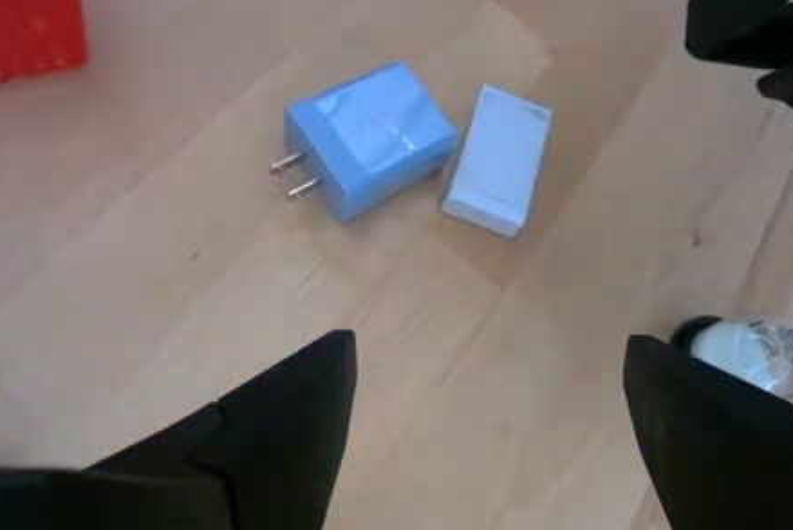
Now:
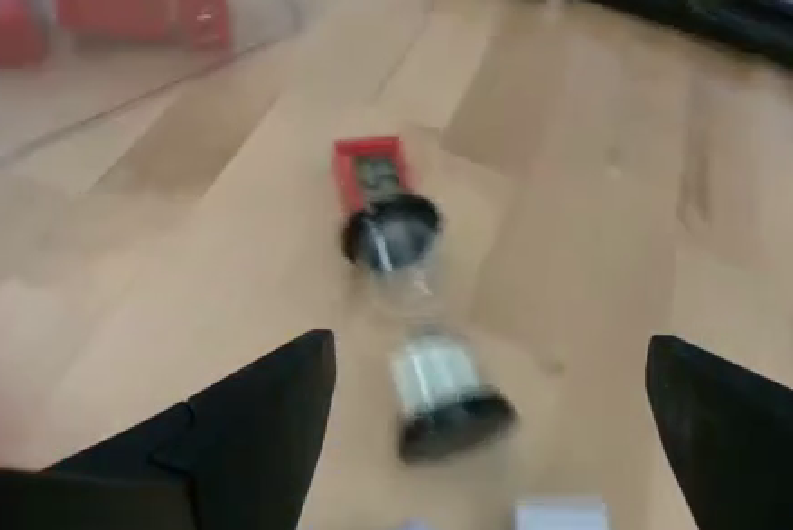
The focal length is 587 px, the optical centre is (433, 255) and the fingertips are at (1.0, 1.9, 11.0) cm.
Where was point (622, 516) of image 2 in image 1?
[558, 148]
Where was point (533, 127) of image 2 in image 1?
out of view
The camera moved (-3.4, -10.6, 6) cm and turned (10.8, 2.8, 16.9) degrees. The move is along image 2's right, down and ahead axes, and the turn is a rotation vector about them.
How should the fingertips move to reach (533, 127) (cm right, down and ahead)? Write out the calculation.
Match in image 1: out of view, so can't triangulate
Depth ~ 35.4 cm
Right of the camera = (x - centre x) * depth / focal length = (533 - 433) * 35.4 / 587 = 6.0 cm
Down from the camera = (y - centre y) * depth / focal length = (127 - 255) * 35.4 / 587 = -7.7 cm
From the fingertips = (right, down, depth) - fingertips = (6.0, -7.7, 35.4) - (1.0, 1.9, 11.0) = (5.0, -9.6, 24.4) cm
Would the fingertips close on that exact spot? no
